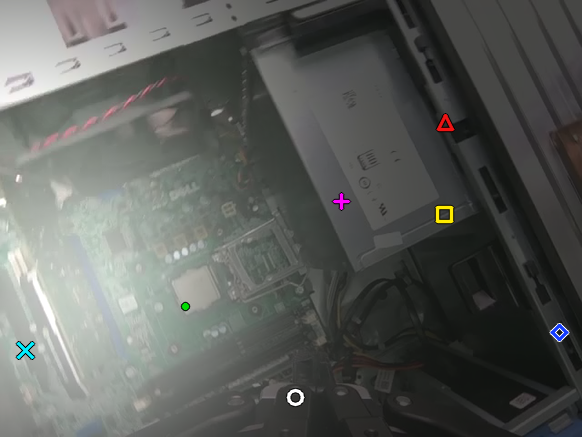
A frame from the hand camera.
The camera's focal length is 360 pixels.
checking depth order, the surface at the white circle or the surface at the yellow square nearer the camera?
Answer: the surface at the white circle
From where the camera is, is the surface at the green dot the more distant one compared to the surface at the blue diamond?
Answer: yes
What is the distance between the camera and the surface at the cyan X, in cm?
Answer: 28.6 cm
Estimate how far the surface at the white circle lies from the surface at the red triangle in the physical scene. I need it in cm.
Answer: 14.7 cm
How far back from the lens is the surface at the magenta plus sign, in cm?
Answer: 17.6 cm
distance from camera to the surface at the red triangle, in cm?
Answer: 17.9 cm
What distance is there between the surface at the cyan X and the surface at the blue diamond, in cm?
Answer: 37.2 cm
